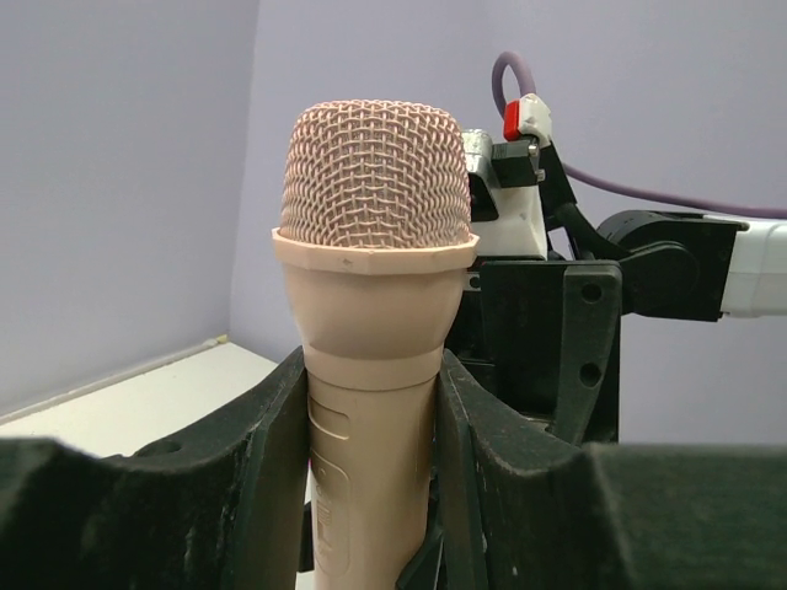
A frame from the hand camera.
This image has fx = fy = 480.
the microphone depth: 101 mm.
